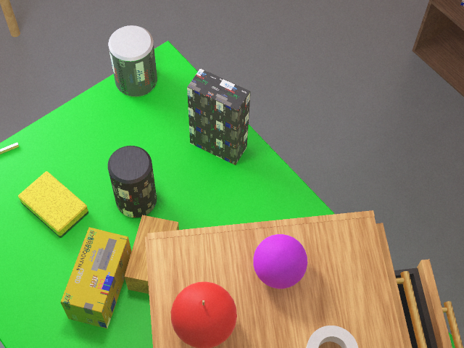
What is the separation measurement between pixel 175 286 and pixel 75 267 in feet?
0.934

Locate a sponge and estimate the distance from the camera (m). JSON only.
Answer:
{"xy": [54, 204], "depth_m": 1.274}

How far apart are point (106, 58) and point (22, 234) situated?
46.85 inches

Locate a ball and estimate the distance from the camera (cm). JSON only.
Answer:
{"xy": [280, 261], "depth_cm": 89.1}

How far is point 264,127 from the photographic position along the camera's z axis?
7.458 feet

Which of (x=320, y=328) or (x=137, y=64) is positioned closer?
(x=320, y=328)

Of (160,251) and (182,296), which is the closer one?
(182,296)

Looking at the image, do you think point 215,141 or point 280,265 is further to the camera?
point 215,141

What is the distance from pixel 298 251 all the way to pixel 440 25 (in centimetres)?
166.8

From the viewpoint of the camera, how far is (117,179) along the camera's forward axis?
1.190m

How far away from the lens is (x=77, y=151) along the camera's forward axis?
53.21 inches

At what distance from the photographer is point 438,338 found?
1077 mm

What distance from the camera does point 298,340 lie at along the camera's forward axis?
90.8 cm

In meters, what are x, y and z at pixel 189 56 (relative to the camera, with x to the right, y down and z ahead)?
(-0.126, -0.349, 2.391)

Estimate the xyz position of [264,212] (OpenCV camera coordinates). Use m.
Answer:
(0.053, 0.061, 1.302)

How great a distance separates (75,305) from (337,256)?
403 millimetres

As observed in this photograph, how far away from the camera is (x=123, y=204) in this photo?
1253mm

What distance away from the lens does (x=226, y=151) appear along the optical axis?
132.1 cm

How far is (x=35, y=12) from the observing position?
8.075 ft
